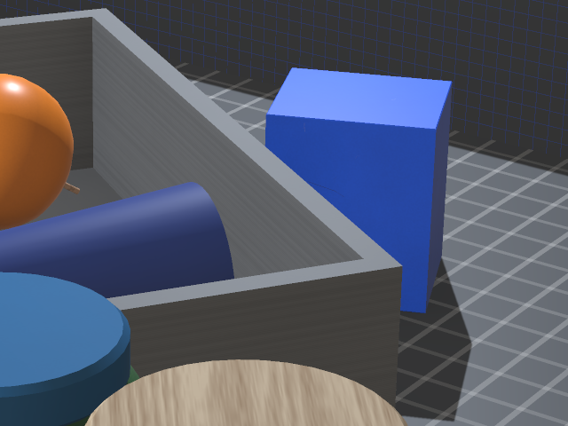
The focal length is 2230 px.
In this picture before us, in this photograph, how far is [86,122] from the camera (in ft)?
3.304

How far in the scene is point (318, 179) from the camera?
2.875 feet

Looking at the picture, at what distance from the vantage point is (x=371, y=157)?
2.850ft

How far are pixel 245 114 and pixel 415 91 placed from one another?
0.686 ft

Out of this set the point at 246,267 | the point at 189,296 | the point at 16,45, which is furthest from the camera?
the point at 16,45

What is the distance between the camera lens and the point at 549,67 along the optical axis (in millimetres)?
1180

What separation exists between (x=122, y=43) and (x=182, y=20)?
0.356m

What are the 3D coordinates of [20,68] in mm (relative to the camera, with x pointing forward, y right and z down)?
(985, -116, -64)

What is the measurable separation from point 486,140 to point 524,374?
24.8 cm

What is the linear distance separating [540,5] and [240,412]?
0.662 metres

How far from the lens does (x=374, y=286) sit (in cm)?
74.7

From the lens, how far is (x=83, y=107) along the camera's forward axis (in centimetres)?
100.4

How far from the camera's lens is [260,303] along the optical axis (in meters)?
0.732

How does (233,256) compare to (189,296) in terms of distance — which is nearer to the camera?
(189,296)

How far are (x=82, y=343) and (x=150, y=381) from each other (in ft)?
0.155

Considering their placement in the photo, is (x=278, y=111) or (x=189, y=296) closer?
(x=189, y=296)

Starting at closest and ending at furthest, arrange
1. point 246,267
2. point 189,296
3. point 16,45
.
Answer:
point 189,296 < point 246,267 < point 16,45

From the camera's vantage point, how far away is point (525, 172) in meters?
1.034

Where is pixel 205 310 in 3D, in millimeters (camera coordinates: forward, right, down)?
(724, -25, 32)

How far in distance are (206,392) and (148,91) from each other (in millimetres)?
392

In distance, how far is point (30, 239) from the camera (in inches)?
31.29

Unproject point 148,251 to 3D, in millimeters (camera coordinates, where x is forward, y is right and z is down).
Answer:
(798, -48, 14)
